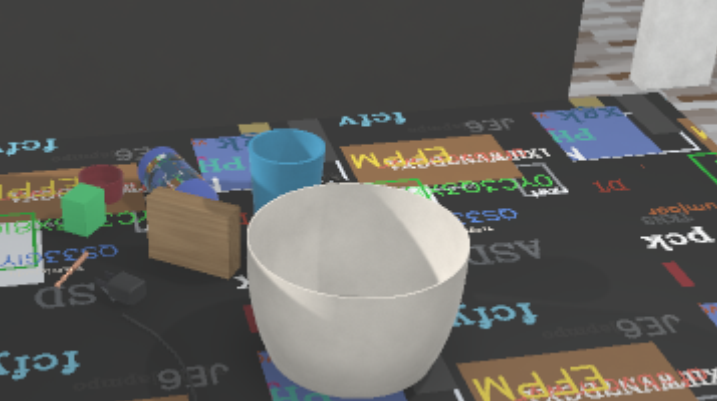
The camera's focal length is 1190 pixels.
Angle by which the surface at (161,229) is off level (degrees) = 90
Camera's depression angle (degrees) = 30
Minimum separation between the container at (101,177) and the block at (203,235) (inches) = 4
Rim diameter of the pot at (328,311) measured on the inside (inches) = 7
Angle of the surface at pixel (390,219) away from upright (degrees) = 3
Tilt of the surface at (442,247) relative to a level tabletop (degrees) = 86
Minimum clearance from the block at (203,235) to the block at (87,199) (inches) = 3
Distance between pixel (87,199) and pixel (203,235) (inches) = 5
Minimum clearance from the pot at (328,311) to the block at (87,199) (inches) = 8
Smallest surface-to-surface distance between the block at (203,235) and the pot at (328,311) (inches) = 2
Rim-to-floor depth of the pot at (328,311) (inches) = 4
